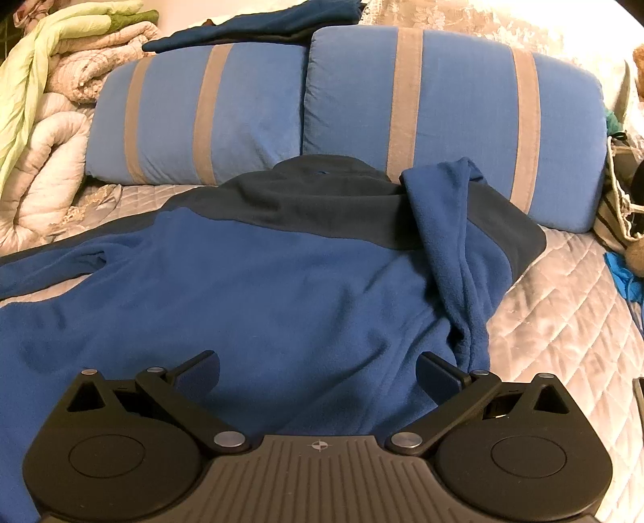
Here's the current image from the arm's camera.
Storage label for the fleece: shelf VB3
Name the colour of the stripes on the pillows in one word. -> Tan
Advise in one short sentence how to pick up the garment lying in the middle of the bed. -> Pinch a fold of the soft fabric and lift it slowly so it doesn't drag the bedding along.
Estimate the camera's range to the bed at (x=564, y=314). Measure in m. Round it. -> I'd estimate 0.27 m.
How far does the camera sit from the blue fleece at (x=262, y=289)? Measure in m. Round it. -> 0.31 m.
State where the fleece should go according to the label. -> Shelf VB3
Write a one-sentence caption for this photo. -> A garment is spread out on a quilted bed in front of two striped pillows, with a gripper in the foreground.
How far is the point at (x=558, y=318) beyond the point at (x=259, y=419) as seen from the camera? Measure in m. Round it. -> Approximately 0.07 m.
